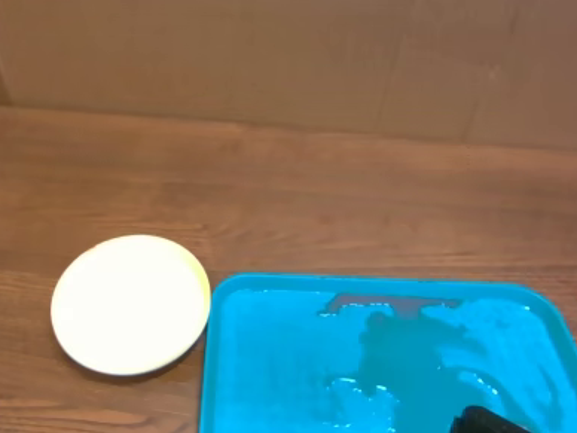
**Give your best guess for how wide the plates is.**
0.188 meters

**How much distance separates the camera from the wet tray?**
0.544 meters

